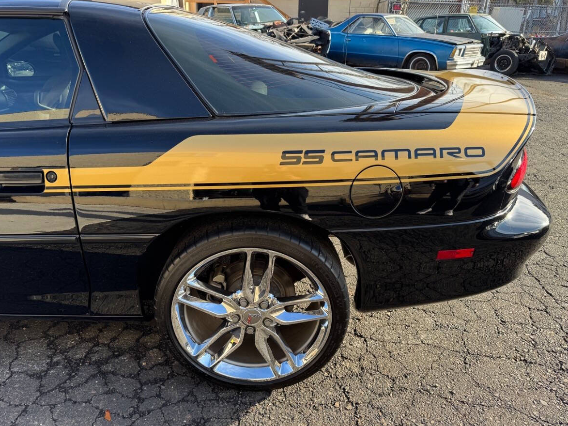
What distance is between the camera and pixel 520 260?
2.04m

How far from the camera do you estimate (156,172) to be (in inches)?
68.1

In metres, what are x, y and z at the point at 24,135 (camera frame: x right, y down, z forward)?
(-1.08, -0.32, 1.81)

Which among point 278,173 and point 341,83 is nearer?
point 278,173

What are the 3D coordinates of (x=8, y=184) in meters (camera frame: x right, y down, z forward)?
(-1.12, -0.12, 1.77)

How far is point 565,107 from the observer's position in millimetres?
8060

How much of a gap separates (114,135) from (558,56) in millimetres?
13874

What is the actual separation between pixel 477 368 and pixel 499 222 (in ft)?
2.54

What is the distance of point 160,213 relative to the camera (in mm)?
1782

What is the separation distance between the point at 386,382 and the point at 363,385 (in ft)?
0.38

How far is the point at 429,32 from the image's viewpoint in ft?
45.3

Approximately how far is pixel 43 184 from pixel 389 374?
1.80m

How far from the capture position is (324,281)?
6.12 ft

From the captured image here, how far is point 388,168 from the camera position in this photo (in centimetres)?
176

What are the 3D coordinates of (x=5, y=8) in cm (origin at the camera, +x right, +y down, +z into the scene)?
(-127, -93, 198)

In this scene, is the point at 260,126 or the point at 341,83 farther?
the point at 341,83

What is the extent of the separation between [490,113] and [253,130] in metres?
1.05

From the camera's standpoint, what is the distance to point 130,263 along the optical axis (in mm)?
1908

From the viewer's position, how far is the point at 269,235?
1807 millimetres

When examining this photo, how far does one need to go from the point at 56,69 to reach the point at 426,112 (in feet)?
5.47

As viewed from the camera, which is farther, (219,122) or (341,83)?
(341,83)
